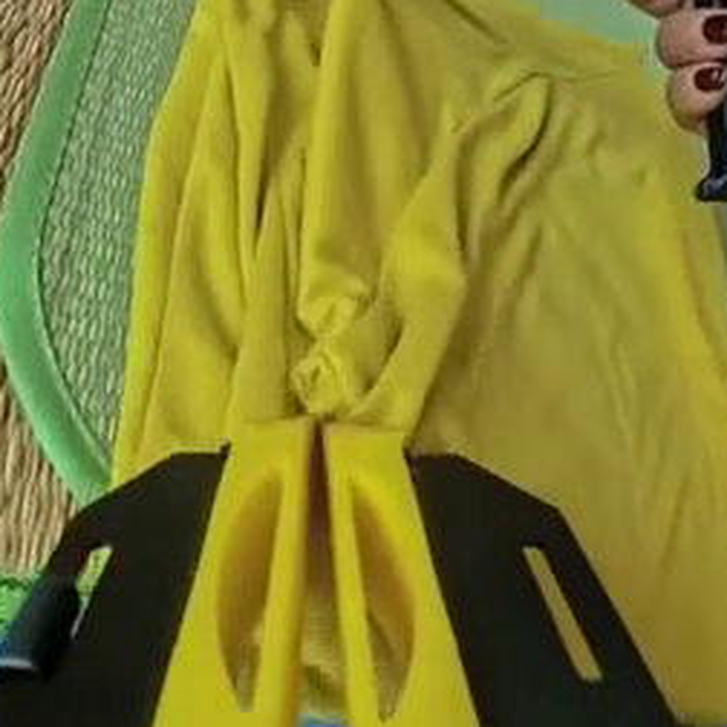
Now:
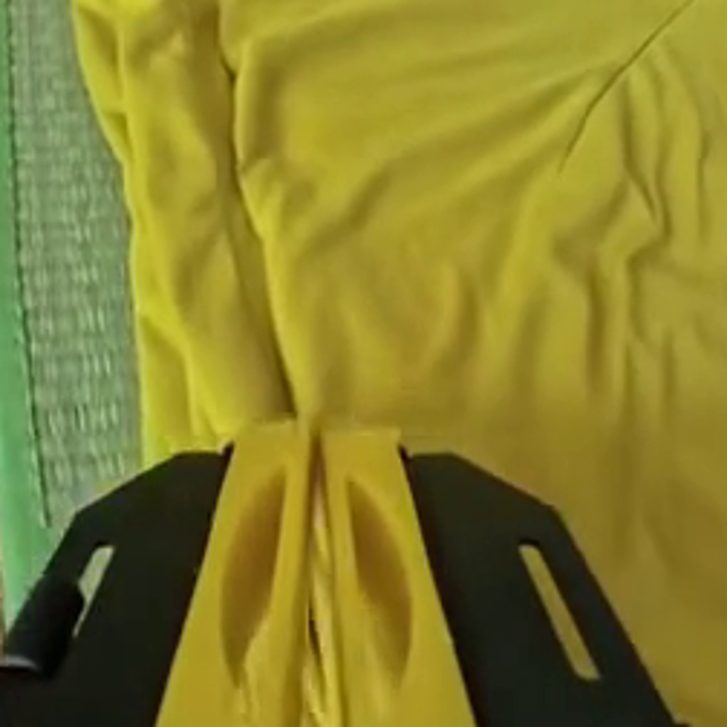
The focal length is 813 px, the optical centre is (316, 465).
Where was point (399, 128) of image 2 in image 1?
[390, 31]
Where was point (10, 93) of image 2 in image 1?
out of view
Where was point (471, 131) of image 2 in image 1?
[437, 57]
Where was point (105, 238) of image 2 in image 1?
out of view
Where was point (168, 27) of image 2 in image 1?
out of view
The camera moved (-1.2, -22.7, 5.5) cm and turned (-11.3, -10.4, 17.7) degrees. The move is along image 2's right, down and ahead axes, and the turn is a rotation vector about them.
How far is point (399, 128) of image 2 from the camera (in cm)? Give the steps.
Match in image 1: (390, 31)
Lens distortion: too large to triangulate
Estimated depth ≈ 35.6 cm
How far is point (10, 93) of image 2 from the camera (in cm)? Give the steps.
Match in image 1: out of view, so can't triangulate
Estimated depth ≈ 33.5 cm
